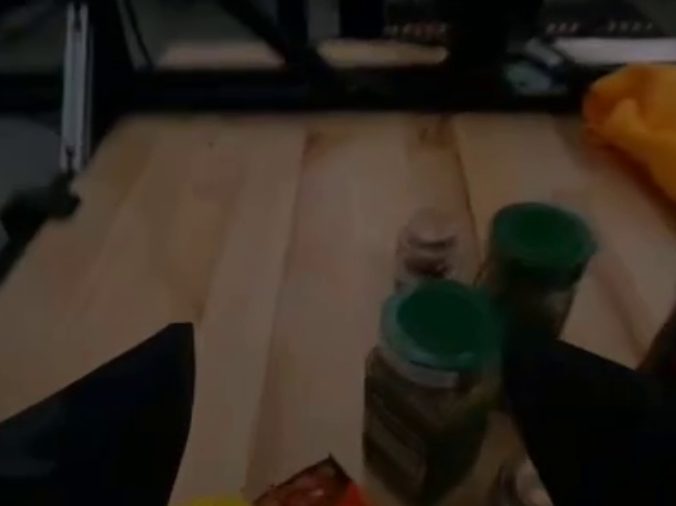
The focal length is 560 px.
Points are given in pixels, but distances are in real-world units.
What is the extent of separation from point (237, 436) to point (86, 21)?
0.425 meters

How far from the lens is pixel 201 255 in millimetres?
397

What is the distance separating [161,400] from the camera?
3.32 inches

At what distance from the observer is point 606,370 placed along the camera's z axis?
3.37 inches

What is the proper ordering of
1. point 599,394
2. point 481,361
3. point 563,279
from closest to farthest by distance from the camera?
point 599,394 → point 481,361 → point 563,279

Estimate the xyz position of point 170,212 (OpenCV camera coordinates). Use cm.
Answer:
(-13.4, -3.2, 43.8)

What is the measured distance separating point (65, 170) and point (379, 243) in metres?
0.292

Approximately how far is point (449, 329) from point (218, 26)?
61.4 cm

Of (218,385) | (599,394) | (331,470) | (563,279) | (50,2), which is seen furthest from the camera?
(50,2)

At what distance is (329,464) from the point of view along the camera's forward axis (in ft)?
0.884

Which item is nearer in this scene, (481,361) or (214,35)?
(481,361)

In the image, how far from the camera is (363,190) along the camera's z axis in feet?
1.488

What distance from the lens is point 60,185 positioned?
465 mm

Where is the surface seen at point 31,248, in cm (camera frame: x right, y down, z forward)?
(-23.3, -0.3, 40.9)

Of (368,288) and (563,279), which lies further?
(368,288)

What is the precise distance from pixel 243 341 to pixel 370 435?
0.113 m

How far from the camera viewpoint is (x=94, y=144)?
0.525 m

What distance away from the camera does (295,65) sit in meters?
0.537

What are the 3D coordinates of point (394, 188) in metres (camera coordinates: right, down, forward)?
(0.045, -0.052, 0.455)

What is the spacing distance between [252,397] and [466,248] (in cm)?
18.4

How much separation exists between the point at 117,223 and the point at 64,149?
12.3 cm

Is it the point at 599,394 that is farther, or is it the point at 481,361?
the point at 481,361

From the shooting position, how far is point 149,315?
1.161 ft
